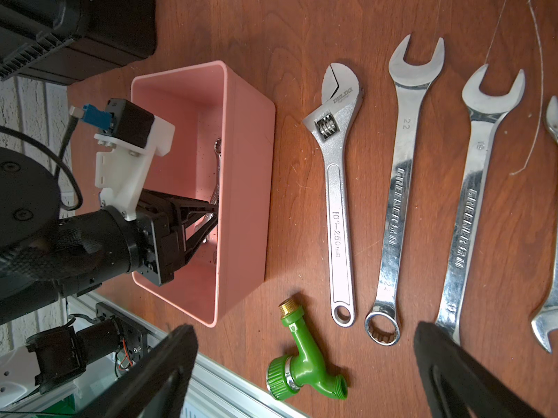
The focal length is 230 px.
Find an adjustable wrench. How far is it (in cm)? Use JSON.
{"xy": [328, 122], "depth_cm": 22.8}
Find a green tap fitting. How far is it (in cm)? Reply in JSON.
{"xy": [291, 372], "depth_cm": 25.4}
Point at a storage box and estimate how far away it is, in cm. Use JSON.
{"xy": [200, 98], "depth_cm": 29.0}
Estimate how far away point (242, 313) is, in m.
0.324
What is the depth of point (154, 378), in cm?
6.7
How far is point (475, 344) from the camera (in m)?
0.192
